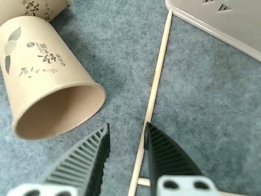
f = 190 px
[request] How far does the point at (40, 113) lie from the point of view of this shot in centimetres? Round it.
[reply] 14 cm.
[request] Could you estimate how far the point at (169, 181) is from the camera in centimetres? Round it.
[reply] Somewhere near 7 cm.
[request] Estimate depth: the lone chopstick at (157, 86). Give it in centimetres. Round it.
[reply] Looks like 16 cm.
